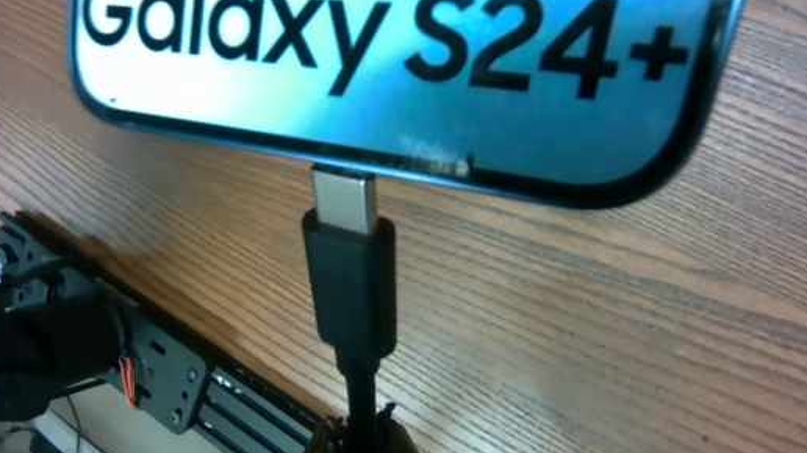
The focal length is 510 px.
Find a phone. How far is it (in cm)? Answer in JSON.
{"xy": [513, 89], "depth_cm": 5.0}
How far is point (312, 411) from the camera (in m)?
0.360
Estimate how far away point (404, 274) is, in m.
0.321
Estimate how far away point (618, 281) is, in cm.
27.5
